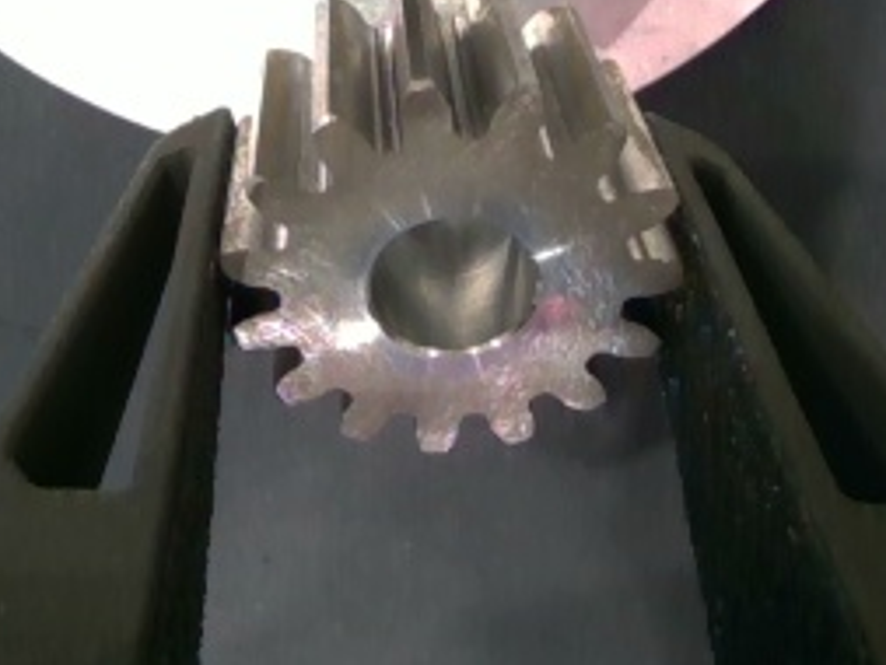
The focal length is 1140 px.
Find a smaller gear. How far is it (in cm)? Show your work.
Position in the image: (450, 190)
Edges: (233, 183), (670, 246)
Span in the image = √((670 − 233)² + (246 − 183)²) = 442 px
True span ≈ 4.0 cm
Distance from the camera = focal length × true span ÷ span in the image = 1140 × 4.0 ÷ 442 = 10.3 cm
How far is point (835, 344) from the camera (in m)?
0.090
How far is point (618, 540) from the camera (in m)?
0.205
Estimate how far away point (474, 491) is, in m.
0.200
